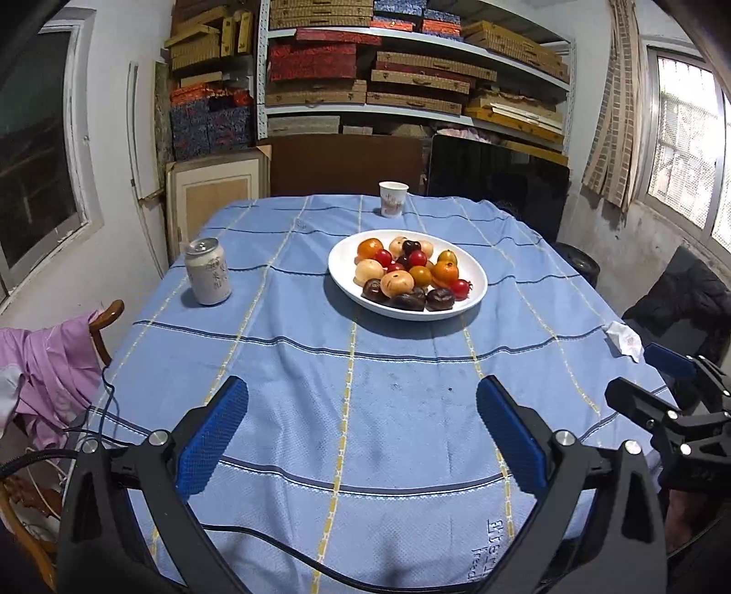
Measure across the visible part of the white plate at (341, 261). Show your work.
Real size ≈ 25.2 cm
Edges: (328, 266), (487, 284)
Apparent size = sqrt((487 - 328)^2 + (284 - 266)^2) = 160 px
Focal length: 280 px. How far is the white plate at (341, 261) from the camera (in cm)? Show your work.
Depth = focal length * real size / apparent size = 280 * 25.2 / 160 = 44.1 cm
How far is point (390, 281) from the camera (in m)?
0.382
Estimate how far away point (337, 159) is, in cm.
135.8
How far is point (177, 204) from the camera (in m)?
1.295
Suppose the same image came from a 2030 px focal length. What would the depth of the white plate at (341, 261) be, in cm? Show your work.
Depth = focal length * real size / apparent size = 2030 * 25.2 / 160 = 319.7 cm
